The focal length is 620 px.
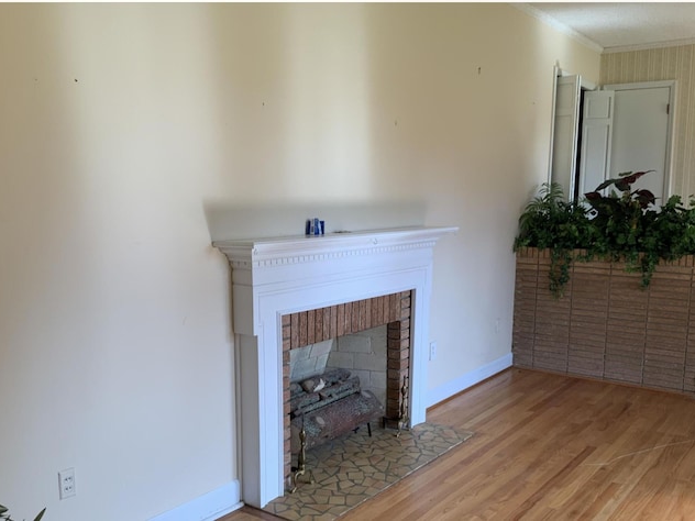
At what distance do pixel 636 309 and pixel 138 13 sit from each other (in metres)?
3.70

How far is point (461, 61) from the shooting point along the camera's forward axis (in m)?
3.81

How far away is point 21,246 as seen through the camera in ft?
6.07

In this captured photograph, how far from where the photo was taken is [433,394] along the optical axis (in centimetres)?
391

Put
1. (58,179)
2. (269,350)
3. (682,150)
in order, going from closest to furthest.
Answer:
(58,179), (269,350), (682,150)

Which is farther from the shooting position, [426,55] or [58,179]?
[426,55]

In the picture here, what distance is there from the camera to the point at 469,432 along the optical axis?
137 inches

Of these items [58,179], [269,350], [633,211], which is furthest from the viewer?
[633,211]

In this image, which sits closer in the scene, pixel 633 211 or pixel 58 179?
pixel 58 179

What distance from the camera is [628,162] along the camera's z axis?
5710 mm

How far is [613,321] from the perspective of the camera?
442cm

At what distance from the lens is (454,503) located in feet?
8.76

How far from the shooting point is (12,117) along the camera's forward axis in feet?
5.90

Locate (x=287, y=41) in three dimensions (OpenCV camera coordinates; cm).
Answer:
(-25, -93, 264)

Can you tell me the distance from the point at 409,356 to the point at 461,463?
2.16 ft

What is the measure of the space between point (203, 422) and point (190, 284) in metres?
0.57

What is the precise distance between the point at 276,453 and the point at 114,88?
1597mm

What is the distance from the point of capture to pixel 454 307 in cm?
407

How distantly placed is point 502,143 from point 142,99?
9.22 ft

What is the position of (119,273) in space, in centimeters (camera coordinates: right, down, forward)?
(-78, 4, 211)

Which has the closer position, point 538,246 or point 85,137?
point 85,137

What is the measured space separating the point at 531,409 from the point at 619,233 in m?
1.37

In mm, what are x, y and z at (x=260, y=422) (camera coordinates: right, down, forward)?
(-364, 675, 2583)
